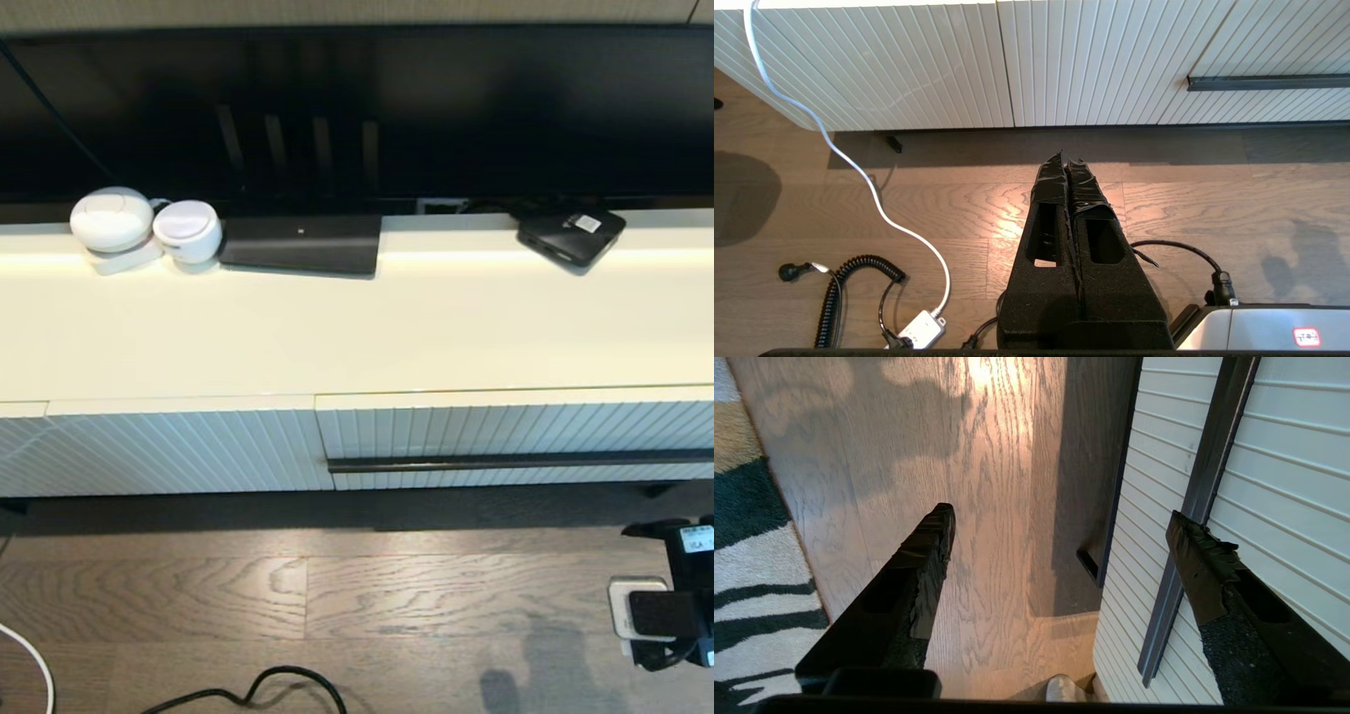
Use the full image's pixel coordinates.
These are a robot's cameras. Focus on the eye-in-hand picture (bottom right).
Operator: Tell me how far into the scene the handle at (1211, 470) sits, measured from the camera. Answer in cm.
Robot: 26.0 centimeters or so.
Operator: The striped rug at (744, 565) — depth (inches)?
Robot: Somewhere near 18.0 inches.
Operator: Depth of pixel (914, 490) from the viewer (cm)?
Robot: Somewhere near 47.5 centimeters.
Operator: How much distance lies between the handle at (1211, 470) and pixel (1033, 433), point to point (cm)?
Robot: Estimated: 28.3 centimeters.
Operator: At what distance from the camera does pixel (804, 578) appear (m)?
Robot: Maybe 0.489 meters.
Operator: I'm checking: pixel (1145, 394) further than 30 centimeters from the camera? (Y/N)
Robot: Y.
